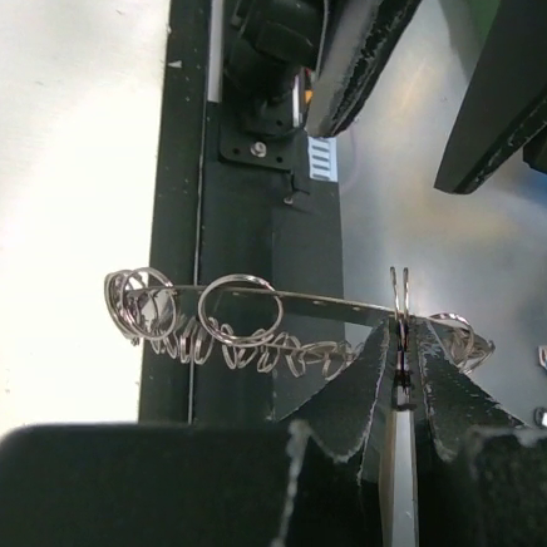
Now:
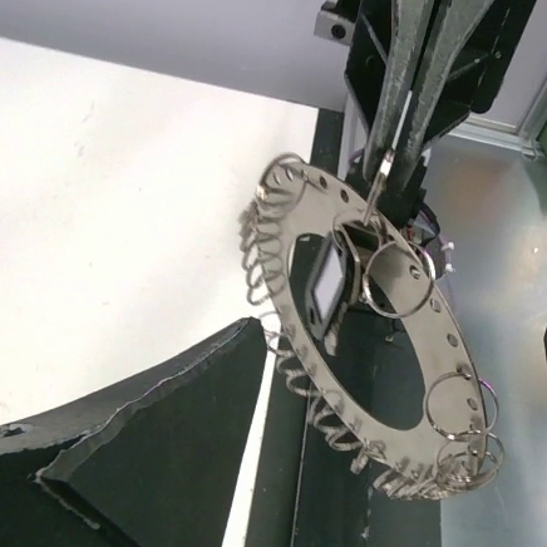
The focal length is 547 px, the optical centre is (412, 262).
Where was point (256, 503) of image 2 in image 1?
[146, 397]
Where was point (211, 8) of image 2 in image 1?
out of view
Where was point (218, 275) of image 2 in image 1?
[60, 111]
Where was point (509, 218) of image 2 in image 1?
[418, 59]
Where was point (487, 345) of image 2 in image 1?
[393, 208]
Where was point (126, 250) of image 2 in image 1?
out of view
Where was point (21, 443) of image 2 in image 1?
on the gripper
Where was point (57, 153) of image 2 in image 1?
out of view
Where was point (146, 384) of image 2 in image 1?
on the gripper
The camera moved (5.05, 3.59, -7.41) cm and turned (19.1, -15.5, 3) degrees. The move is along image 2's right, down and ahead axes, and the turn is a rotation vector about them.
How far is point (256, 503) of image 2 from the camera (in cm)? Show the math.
Match in image 1: (146, 397)
Lens distortion: small
Corrected for the turn = (146, 397) rotated by (-19.1, 15.5, -3) degrees = (299, 604)
Shift in y = 604 - 503 = 101 px
Pixels from centre = 604 - 262 = 342 px
Depth = (focal length · move down - pixels from centre · move ahead) / shift = (547 · 3.59 - 342 · (-7.41)) / 101 = (1963.73 - (-2534.22)) / 101 = 4497.95 / 101 = 44.5 cm
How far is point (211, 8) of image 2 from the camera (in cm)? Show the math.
Match in image 1: out of view, so can't triangulate
Depth by eye ≈ 73.1 cm
